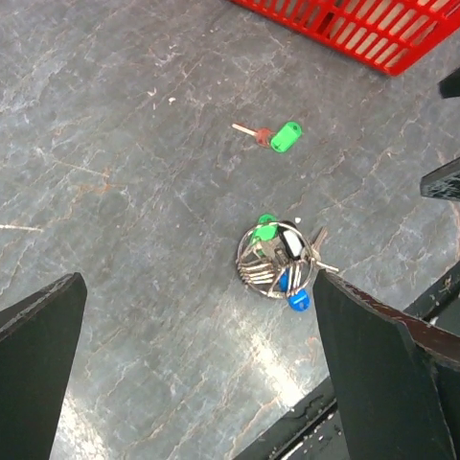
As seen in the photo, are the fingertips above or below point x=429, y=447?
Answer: above
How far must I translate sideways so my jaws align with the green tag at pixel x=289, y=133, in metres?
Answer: right by 0.105
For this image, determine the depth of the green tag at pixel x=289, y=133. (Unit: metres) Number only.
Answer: 0.498
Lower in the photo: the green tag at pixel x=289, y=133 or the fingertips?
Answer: the fingertips
